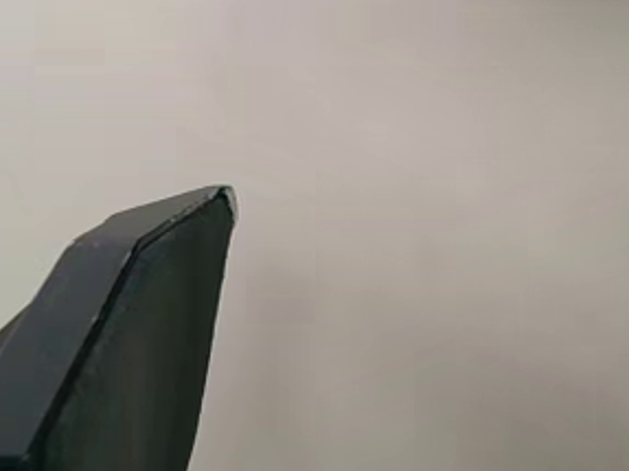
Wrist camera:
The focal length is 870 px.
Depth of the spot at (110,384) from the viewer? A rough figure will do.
72mm.

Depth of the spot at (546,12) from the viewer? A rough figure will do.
156mm.

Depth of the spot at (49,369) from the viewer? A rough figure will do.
69mm.

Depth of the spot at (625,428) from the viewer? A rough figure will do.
108mm.

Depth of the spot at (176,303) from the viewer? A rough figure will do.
87mm.

